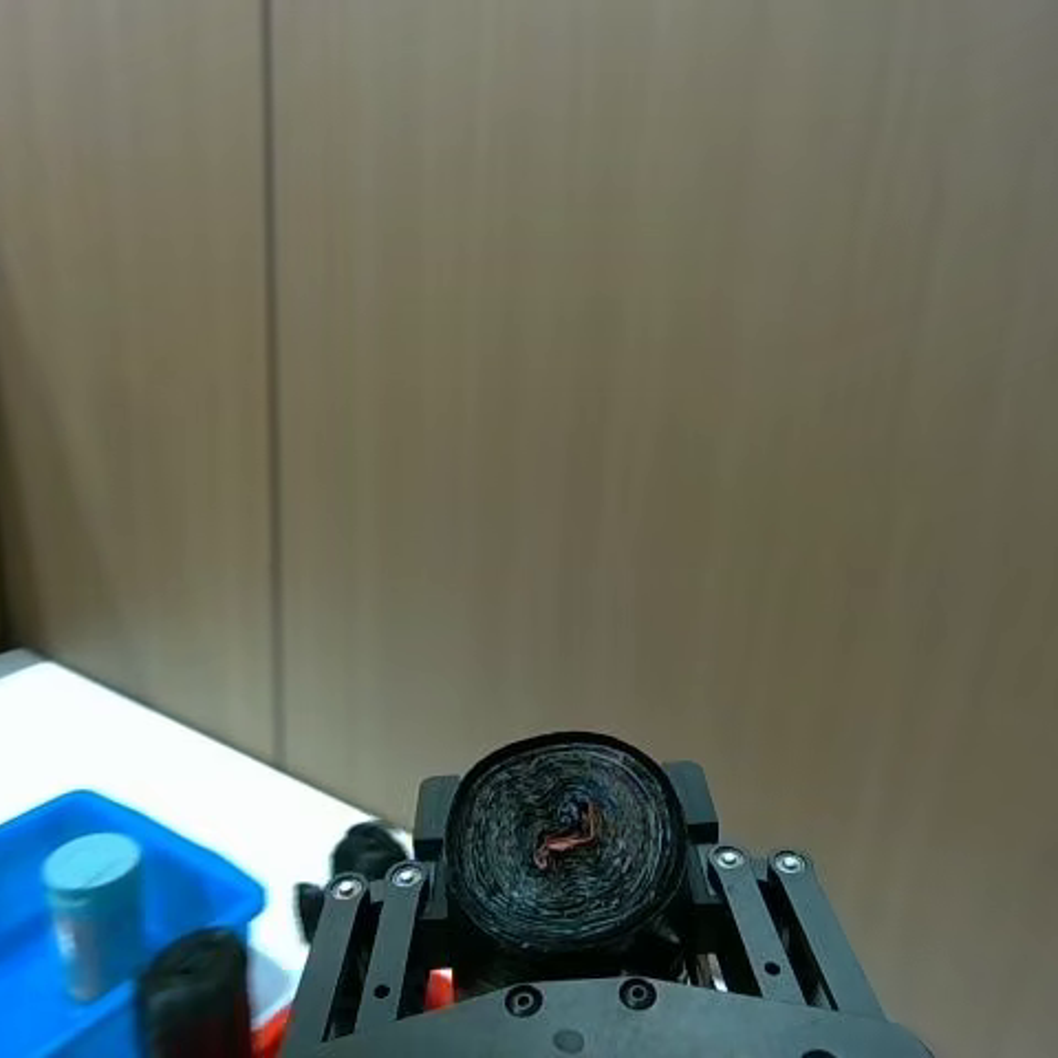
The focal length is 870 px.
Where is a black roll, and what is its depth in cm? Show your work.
Position in the image: (190, 990)
Edges: (137, 992), (245, 992)
Size in pixels = 245 - 137 = 108 px
Physical size ≈ 3.7 cm
Distance from the camera = focal length × physical size / size in pixels = 870 × 3.7 / 108 = 29.8 cm
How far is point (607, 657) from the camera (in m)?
0.53
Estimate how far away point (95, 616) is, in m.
0.81
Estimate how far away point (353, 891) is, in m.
0.14
